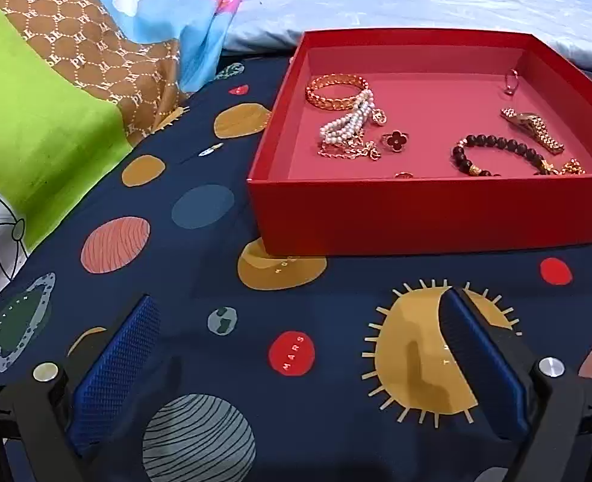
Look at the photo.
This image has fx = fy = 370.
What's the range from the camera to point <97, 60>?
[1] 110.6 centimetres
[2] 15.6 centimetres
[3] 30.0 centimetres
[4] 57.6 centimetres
3

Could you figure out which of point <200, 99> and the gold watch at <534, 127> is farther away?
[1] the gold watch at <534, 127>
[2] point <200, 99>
2

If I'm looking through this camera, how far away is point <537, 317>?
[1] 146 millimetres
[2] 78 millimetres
1

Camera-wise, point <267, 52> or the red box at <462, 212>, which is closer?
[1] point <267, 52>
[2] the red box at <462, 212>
2

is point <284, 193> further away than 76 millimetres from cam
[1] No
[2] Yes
2

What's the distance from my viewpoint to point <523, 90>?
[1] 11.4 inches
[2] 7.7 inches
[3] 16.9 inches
1

